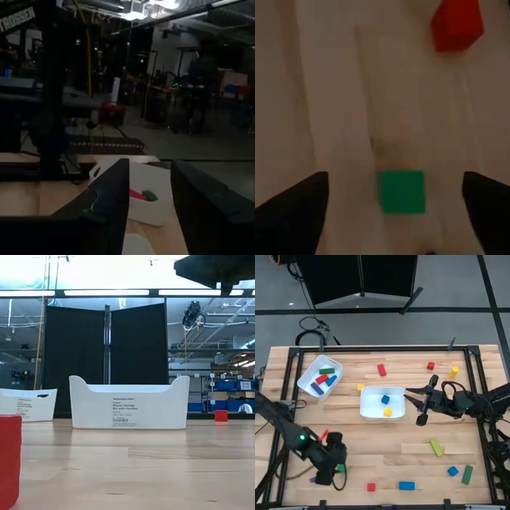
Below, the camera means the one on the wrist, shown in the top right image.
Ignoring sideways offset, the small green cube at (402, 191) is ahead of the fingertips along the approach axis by 2 inches.
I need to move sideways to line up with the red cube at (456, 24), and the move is 2 inches right.
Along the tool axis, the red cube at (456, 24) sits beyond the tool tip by 4 inches.
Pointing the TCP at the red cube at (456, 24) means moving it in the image up.
